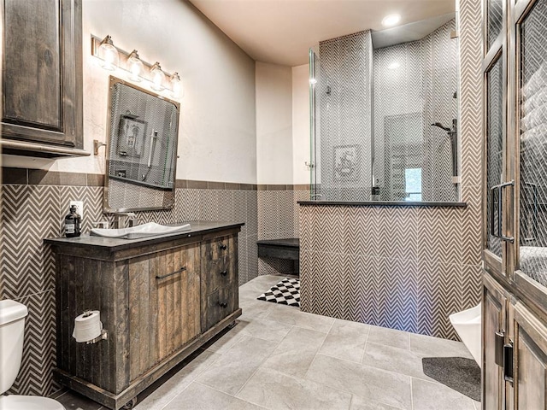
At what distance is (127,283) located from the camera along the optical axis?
4.79ft

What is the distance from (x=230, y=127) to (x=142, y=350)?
255 centimetres

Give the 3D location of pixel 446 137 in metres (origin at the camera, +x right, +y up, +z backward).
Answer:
(1.83, 0.72, -2.98)

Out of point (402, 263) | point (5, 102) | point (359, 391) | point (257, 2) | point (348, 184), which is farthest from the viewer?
point (348, 184)

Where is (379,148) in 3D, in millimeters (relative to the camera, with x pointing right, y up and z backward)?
(1321, 705, -3496)

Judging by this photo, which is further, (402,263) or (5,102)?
(402,263)

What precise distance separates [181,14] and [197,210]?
1.87m

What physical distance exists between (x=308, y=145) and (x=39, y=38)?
325cm

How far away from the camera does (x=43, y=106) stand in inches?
49.3

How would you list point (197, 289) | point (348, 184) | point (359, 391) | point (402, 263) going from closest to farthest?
point (359, 391)
point (197, 289)
point (402, 263)
point (348, 184)

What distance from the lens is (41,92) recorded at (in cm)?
124

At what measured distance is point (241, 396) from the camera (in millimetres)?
1565

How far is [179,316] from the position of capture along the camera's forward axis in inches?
70.2

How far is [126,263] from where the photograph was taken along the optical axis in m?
1.46

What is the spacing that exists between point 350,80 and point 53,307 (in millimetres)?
3595

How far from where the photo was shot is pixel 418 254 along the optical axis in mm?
2275

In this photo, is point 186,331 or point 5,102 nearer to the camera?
point 5,102

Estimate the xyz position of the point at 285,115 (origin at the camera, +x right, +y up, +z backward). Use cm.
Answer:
(17, 131, -412)

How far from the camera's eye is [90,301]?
1478 millimetres

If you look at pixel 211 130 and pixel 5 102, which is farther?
pixel 211 130

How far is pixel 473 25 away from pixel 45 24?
2761 mm

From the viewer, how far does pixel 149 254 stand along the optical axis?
1586 millimetres

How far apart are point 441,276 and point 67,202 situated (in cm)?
269
